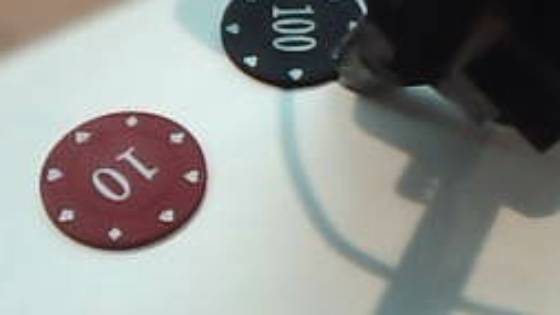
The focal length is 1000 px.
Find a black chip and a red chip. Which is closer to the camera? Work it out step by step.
Black chip: at (286, 23), depth ≈ 26.7 cm
Red chip: at (125, 178), depth ≈ 23.7 cm
Comparison: 23.7 < 26.7
Closer to the camera: red chip
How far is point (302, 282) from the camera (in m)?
0.226
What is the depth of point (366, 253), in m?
0.230
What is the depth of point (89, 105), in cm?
25.1
